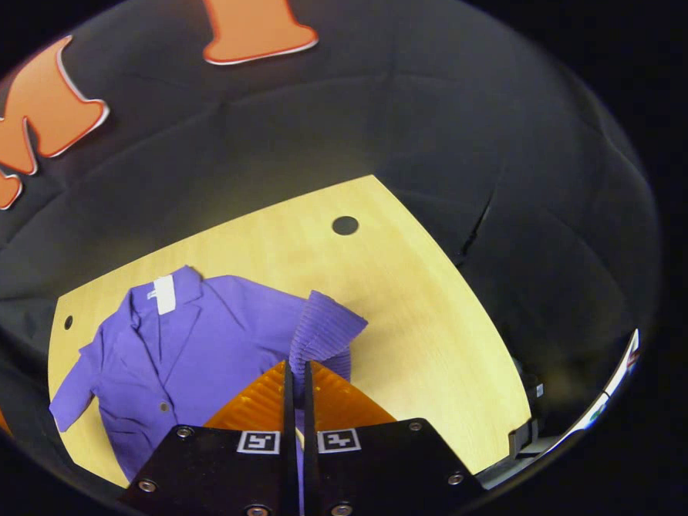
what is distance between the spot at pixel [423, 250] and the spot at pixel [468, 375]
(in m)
0.262 metres.

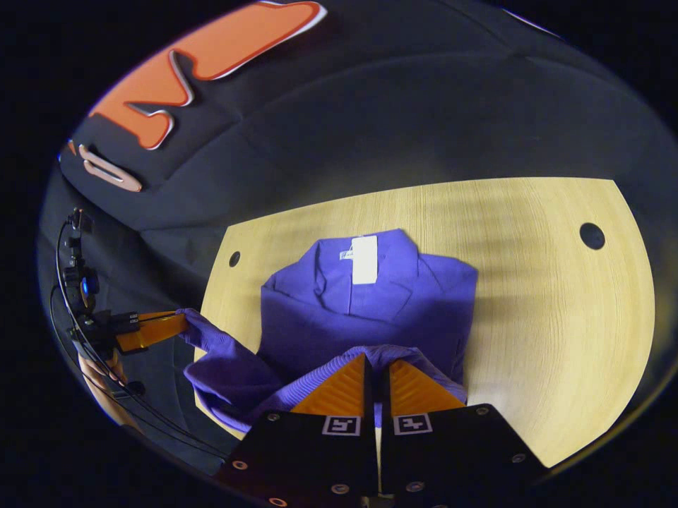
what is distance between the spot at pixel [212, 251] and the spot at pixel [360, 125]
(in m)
0.882 metres.

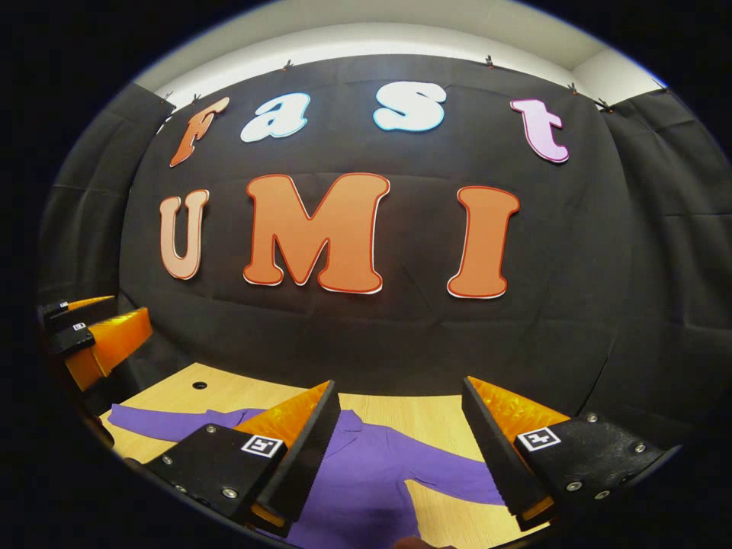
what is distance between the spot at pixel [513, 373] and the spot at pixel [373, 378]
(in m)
0.437 metres.

